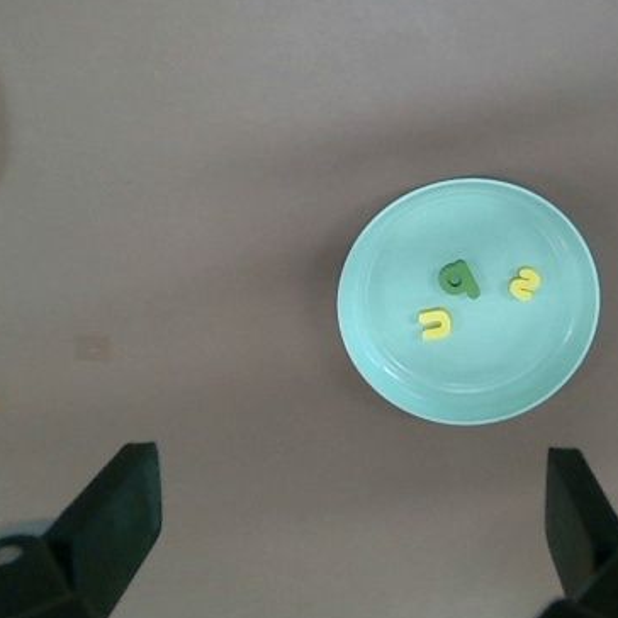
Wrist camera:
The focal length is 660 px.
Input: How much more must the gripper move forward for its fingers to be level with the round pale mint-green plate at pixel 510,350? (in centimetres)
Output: 34.9 cm in the pointing direction.
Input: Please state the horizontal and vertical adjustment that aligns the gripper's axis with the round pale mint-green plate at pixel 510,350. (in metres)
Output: It's 0.099 m to the right and 0.081 m down.
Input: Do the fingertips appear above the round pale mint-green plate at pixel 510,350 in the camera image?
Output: No.
